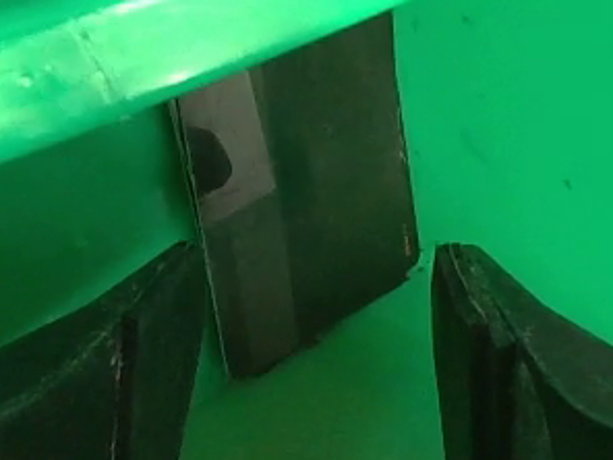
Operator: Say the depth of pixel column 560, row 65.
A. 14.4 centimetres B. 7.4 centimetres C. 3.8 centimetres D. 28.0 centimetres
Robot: A. 14.4 centimetres
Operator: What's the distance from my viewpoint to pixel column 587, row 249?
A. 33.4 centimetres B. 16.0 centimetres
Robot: B. 16.0 centimetres
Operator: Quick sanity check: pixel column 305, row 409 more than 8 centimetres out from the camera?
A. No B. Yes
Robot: B. Yes
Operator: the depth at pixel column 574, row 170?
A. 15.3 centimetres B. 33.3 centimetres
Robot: A. 15.3 centimetres
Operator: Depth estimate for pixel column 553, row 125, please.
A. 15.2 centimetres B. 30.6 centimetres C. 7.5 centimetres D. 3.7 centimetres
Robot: A. 15.2 centimetres
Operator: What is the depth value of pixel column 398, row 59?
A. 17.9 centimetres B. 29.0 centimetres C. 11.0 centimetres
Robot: A. 17.9 centimetres
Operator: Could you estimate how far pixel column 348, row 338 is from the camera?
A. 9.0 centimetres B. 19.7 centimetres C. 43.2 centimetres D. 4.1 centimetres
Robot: B. 19.7 centimetres
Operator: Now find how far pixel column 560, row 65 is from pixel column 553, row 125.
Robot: 1.3 centimetres.
